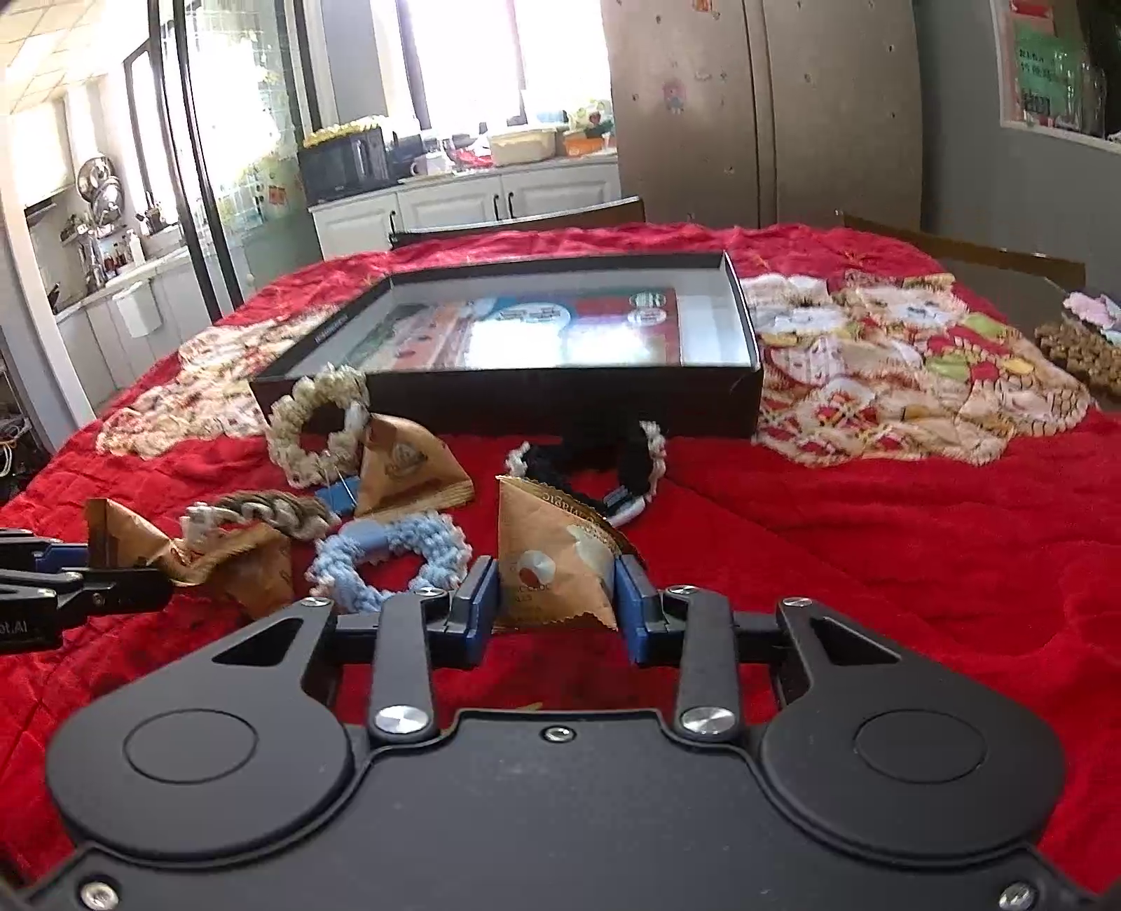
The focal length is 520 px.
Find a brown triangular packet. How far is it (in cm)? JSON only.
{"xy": [410, 472], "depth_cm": 23.8}
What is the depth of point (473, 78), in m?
1.93
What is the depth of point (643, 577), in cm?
11.1
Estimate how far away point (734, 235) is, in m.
0.58
